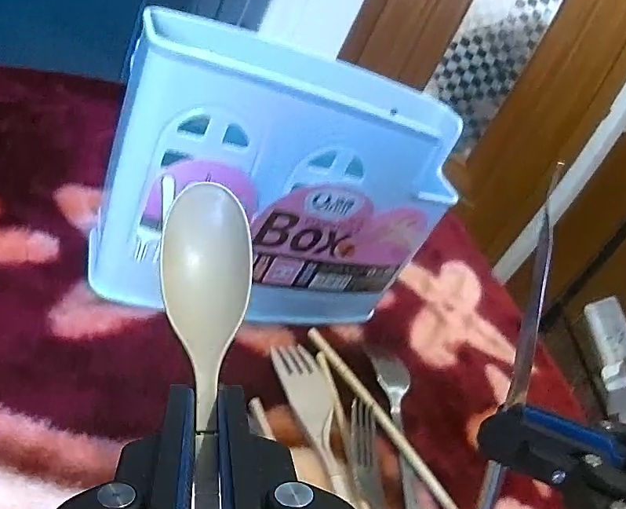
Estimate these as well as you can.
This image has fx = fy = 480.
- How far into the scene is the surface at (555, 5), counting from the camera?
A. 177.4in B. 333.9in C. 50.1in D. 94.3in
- C. 50.1in
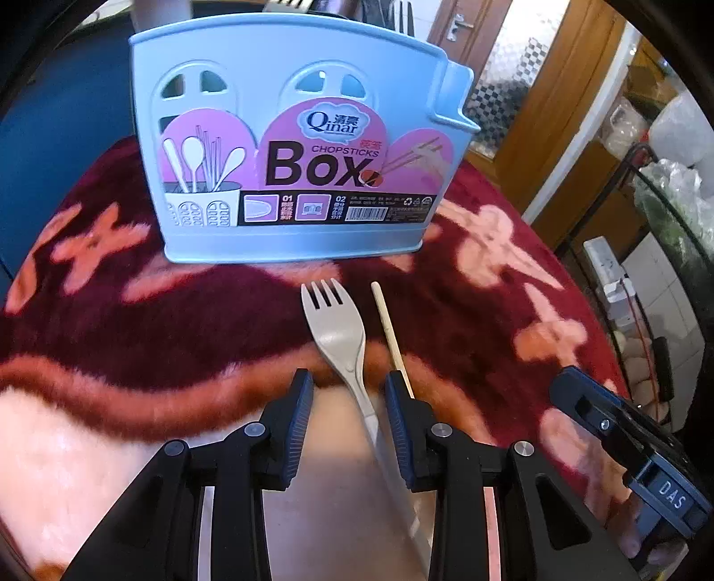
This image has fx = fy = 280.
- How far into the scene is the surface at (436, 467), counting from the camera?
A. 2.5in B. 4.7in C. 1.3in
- A. 2.5in
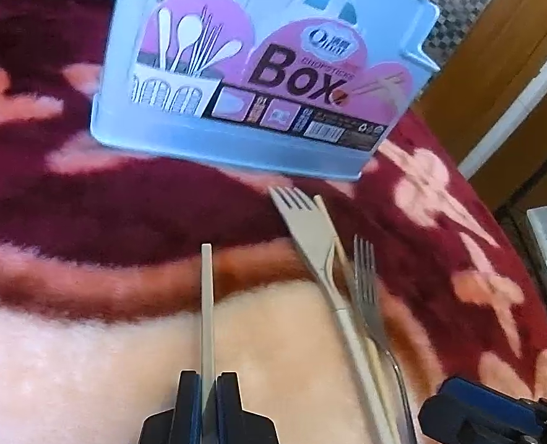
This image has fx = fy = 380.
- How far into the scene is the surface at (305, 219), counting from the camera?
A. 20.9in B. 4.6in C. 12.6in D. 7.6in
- D. 7.6in
